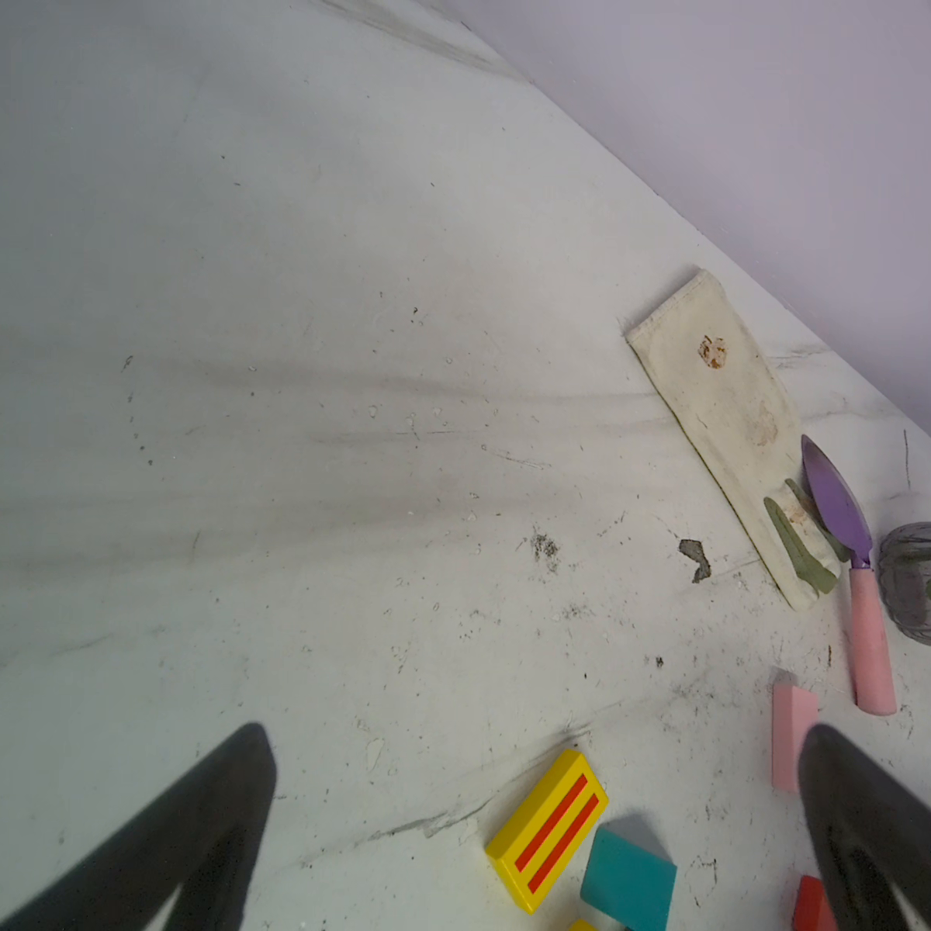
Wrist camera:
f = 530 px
If a hook dragged the pink block at x=796, y=706 horizontally until it reached the nearer side edge of the picture, would it move left or right? -> right
Facing the camera, which way do I nudge the green block at x=630, y=880 so it gets nearer the pink block at x=796, y=706, my left or right? -> left
If the camera image were accidentally flipped horizontally twice, which side of the gripper would the thick pink handle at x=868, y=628 be on, right or left? -> right
A rope from the camera is just long enough to reach the striped block at x=532, y=848. Would it reach the pink block at x=796, y=706 too? -> no
Going straight to the green block at x=630, y=880 from the thick pink handle, does the wrist move toward the image's right or left side? -> left
Picture a shutter sliding down over the image from the top. Which gets covered first: the thick pink handle or the green block at x=630, y=880? -> the thick pink handle
